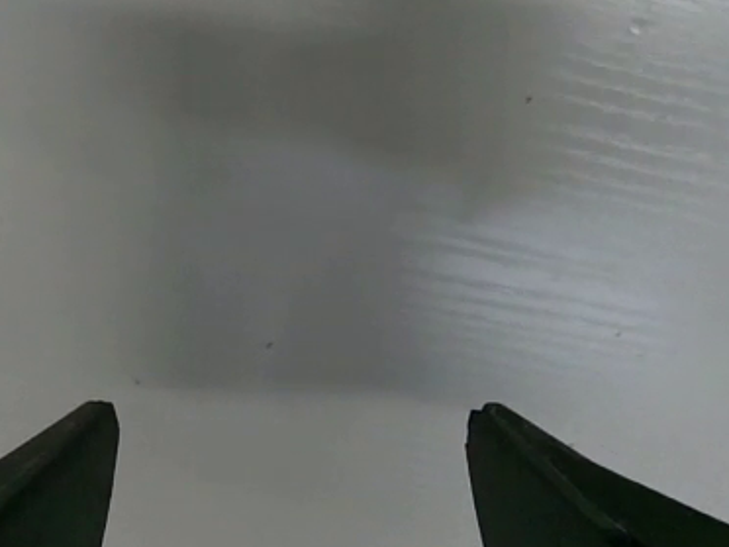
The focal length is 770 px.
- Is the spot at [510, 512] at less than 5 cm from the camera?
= no
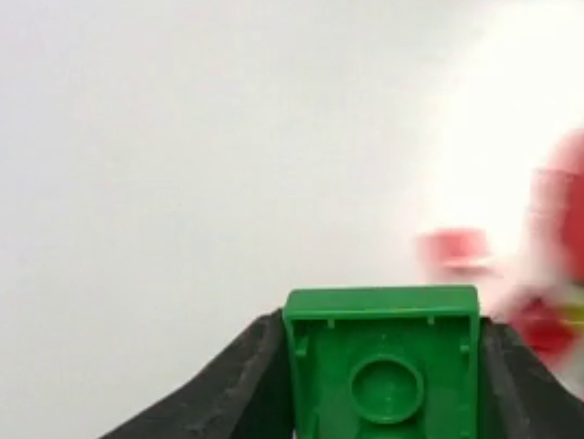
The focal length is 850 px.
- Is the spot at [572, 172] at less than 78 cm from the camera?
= yes
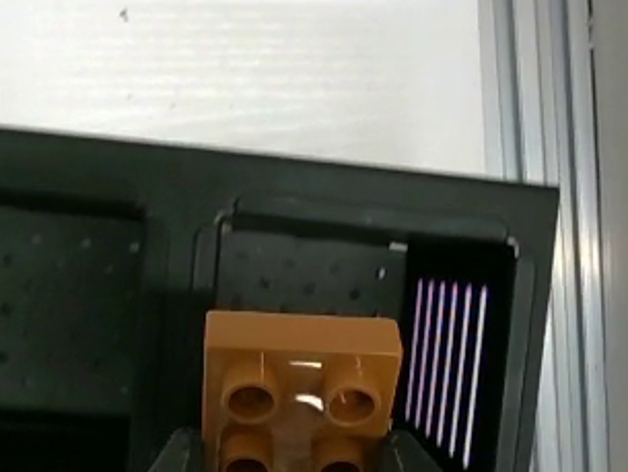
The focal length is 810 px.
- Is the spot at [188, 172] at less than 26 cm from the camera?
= yes
